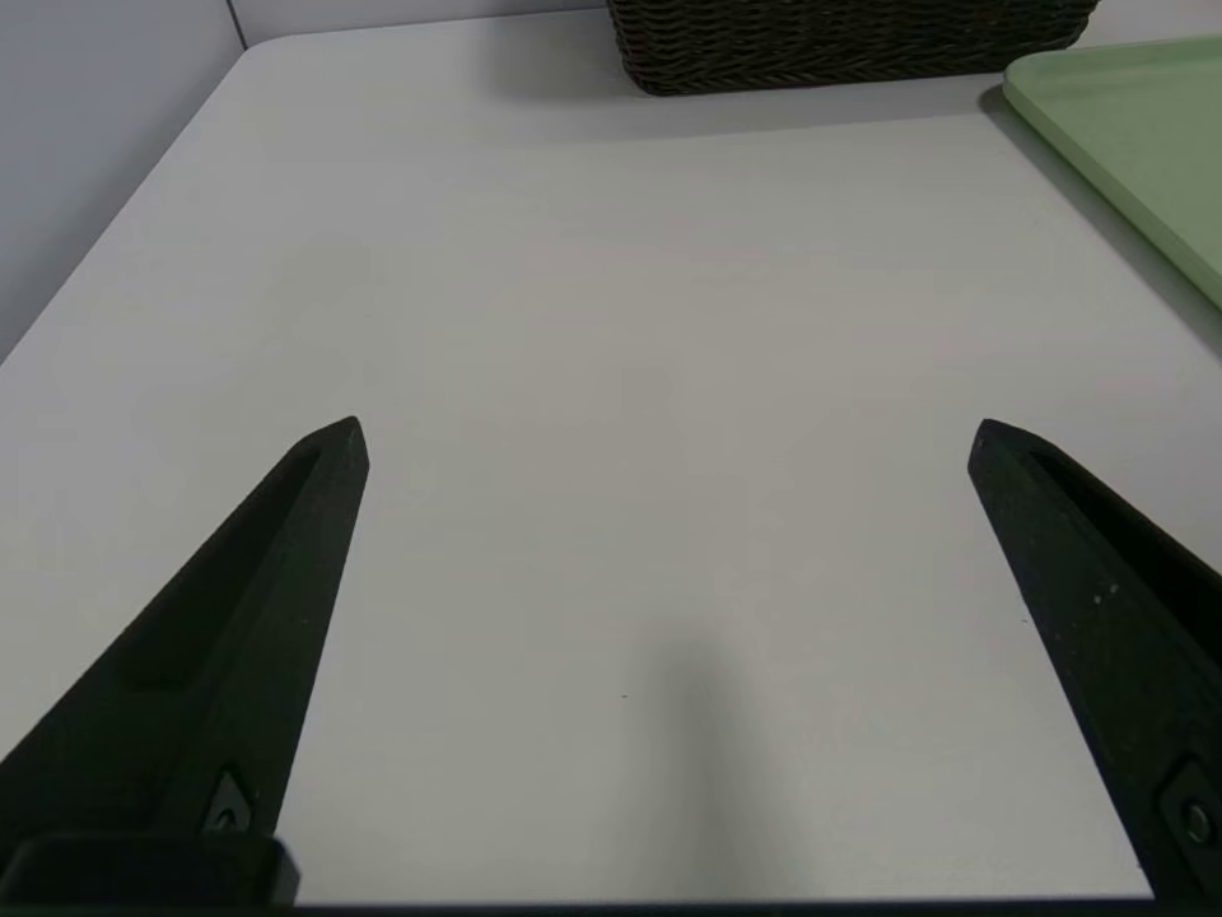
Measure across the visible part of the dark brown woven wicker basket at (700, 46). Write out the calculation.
Actual size ~ 22.6 cm
Edge pixels: (620, 47), (1059, 47)
Size in the image = 1059 - 620 = 439 px
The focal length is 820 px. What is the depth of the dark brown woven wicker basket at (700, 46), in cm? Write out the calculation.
Distance = focal length * actual size / size in the image = 820 * 22.6 / 439 = 42.2 cm
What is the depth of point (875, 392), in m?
0.26
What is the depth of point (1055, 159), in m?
0.36
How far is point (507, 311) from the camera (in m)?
0.31
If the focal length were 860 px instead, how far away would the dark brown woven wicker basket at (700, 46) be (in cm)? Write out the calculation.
Distance = focal length * actual size / size in the image = 860 * 22.6 / 439 = 44.3 cm
